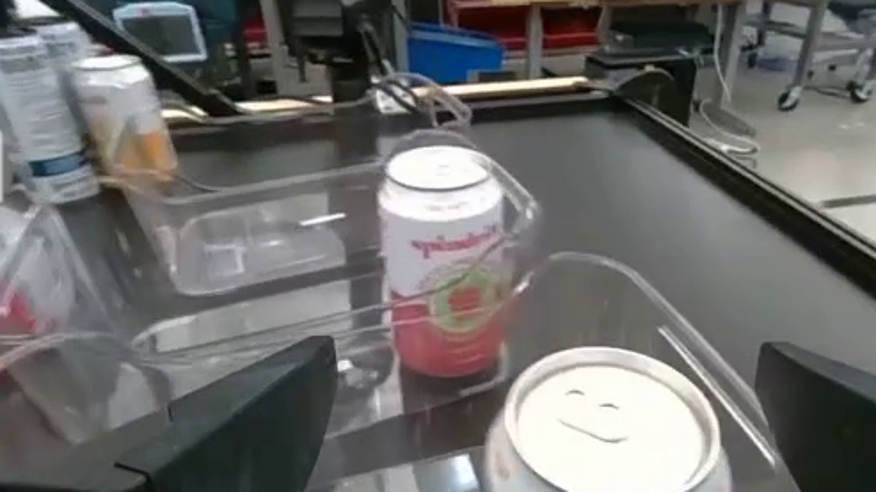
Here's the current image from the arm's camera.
What is the two-direction offset between the gripper axis and the orange can at (606, 441), in cm?
1.7 to the right, 3.6 down

How far must the jaws travel forward to reach the level of the orange can at (606, 441), in cm? Just the number.
2.1

